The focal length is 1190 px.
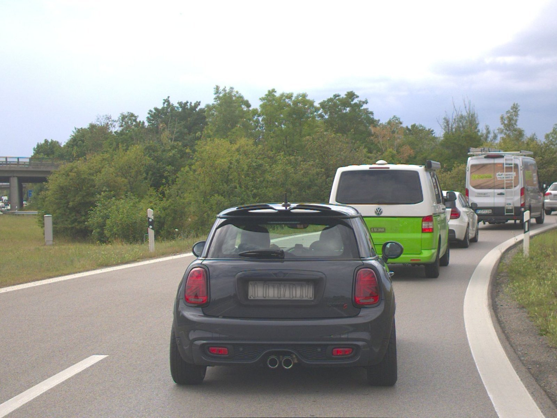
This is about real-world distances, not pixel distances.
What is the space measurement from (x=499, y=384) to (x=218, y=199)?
1768 inches

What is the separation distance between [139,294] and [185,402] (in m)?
9.02

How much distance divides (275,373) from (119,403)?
117 centimetres

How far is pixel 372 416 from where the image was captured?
26.5 ft

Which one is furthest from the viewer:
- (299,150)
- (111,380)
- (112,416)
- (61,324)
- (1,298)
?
(299,150)

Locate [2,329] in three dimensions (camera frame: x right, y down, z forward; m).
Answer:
(-3.05, 1.32, 13.21)

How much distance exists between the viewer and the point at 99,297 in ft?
55.9

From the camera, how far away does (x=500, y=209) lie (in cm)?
3862

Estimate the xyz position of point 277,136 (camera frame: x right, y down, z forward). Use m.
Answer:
(-0.07, -4.14, 68.14)

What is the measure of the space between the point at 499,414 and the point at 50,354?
4754 mm

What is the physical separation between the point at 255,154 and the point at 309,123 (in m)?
10.1

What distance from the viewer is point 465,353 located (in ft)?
36.9

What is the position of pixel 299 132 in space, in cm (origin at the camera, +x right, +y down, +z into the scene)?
(118, -431, 6733)

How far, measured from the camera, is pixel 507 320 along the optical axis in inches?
555

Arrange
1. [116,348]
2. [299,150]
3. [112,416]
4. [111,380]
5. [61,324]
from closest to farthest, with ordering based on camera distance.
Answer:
[112,416] < [111,380] < [116,348] < [61,324] < [299,150]

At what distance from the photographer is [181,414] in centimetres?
829

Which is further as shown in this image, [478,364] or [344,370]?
[478,364]

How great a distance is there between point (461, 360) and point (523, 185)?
2855 centimetres

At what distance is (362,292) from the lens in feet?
28.1

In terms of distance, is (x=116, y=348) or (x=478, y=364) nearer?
(x=478, y=364)

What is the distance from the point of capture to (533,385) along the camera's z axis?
9391 mm

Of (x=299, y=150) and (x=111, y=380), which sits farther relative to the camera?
(x=299, y=150)

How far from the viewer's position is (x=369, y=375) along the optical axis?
8.96 m
